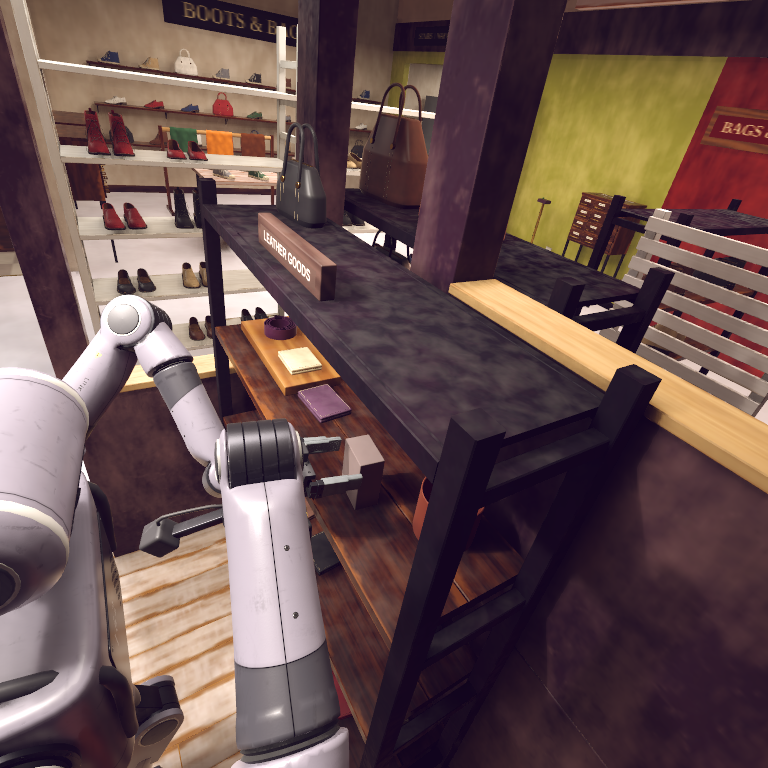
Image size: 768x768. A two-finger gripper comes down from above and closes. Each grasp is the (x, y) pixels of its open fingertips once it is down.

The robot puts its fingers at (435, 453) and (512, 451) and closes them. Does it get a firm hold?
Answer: Yes

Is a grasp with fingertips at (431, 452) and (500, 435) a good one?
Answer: Yes

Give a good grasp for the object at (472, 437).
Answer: [[430, 437], [512, 455]]

